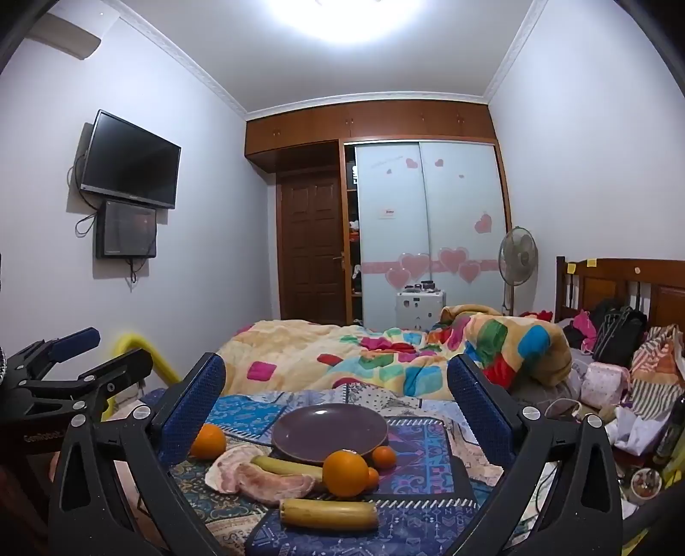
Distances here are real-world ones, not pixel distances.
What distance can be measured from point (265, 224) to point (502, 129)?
9.000 feet

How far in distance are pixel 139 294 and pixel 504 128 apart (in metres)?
3.06

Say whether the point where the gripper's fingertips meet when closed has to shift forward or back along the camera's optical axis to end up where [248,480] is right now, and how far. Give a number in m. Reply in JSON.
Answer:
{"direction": "forward", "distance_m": 0.120}

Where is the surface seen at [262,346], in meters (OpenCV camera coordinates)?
(-0.267, 0.232, 0.936)

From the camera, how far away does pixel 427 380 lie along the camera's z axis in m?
0.70

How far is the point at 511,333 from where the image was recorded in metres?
0.63

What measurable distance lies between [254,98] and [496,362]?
2.80 metres

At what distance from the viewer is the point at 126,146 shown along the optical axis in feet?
3.05

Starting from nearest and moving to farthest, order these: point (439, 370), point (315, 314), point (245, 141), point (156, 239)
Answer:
point (439, 370)
point (156, 239)
point (245, 141)
point (315, 314)

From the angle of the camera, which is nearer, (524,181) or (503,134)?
(524,181)

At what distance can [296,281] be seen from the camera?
9.961 feet

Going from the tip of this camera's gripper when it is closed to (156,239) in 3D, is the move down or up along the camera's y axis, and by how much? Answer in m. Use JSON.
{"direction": "up", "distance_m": 0.293}

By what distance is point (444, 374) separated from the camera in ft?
2.29

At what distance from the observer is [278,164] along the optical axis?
2.76m

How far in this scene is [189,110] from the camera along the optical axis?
4.849ft

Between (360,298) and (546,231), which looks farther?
(360,298)

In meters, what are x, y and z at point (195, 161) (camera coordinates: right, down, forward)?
(-1.068, -0.938, 1.662)

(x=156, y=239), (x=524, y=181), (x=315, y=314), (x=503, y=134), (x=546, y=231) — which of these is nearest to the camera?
(x=156, y=239)

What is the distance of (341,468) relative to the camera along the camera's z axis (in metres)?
0.25

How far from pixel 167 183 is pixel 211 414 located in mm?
1446

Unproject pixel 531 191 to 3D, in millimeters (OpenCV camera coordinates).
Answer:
(1513, -707, 1527)

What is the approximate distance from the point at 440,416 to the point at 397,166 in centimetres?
221.9

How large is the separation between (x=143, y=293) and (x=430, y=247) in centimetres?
216.4

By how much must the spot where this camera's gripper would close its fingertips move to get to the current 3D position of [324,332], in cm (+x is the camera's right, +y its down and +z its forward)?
(-5.0, 18.6, 106.9)

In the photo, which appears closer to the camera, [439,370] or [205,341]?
[439,370]

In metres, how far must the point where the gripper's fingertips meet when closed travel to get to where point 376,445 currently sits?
0.29

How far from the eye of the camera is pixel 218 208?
204.0 cm
